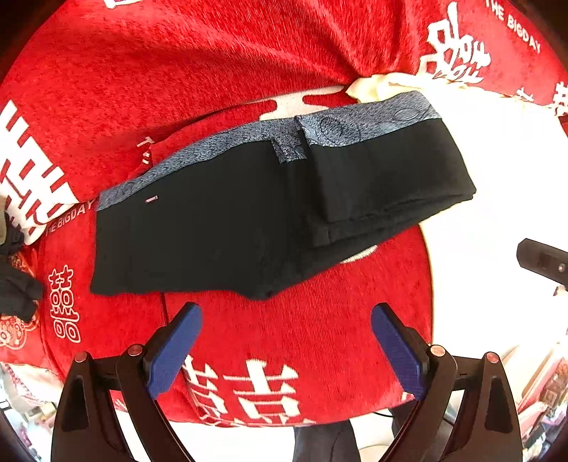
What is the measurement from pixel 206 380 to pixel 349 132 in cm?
36.5

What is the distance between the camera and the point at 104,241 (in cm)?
27.3

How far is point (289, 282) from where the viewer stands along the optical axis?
22.3 cm

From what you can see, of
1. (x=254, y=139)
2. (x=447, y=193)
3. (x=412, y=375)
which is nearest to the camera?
(x=412, y=375)

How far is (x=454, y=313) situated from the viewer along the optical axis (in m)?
0.205

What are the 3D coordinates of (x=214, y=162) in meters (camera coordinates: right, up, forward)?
(-0.089, 0.100, 0.256)

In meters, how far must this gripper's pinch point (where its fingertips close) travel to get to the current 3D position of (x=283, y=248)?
0.097

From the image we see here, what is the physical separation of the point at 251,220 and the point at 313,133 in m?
0.118

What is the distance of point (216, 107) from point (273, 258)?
227 mm

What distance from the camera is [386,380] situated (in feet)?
0.702

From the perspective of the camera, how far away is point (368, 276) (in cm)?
22.7

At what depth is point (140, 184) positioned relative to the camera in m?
0.264

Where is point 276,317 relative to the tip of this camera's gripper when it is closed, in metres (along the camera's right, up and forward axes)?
(-0.009, -0.050, 0.104)

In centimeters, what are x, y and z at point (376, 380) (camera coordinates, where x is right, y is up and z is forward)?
(11.4, -17.3, 21.6)

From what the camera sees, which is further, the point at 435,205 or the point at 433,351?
the point at 435,205

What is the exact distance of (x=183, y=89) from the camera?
0.211m

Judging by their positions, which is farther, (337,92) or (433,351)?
(337,92)

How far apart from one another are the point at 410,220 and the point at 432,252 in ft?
0.171

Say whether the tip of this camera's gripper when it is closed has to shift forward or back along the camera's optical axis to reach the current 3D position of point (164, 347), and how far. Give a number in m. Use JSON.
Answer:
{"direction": "back", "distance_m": 0.060}

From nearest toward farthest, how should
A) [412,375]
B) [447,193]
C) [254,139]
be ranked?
[412,375]
[447,193]
[254,139]

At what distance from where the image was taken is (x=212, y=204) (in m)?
0.250

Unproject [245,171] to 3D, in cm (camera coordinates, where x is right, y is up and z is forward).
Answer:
(-4.7, 8.3, 24.7)

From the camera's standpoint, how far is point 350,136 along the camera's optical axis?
21.6 centimetres

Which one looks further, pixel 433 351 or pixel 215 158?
pixel 215 158

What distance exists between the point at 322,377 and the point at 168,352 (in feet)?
0.691

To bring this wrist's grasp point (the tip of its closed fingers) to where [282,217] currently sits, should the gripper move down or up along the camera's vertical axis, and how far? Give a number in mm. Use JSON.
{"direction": "up", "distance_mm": 60}

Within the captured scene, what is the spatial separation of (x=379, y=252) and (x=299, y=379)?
0.175 metres
